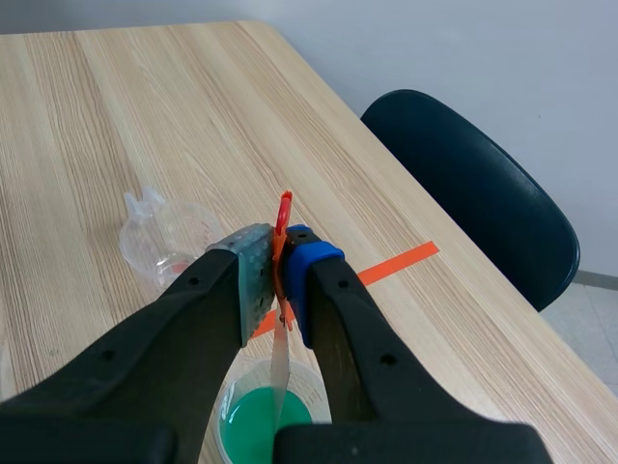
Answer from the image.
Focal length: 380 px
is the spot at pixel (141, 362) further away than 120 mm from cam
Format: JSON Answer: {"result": false}
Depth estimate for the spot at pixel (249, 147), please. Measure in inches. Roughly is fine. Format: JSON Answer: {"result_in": 23}
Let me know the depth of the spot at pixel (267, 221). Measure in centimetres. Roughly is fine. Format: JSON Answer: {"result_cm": 50}
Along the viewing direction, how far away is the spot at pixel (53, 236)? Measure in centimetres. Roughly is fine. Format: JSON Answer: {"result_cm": 43}
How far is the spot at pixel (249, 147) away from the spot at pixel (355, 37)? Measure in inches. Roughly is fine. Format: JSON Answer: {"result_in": 18}
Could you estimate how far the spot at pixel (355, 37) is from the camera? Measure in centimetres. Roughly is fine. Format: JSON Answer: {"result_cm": 85}
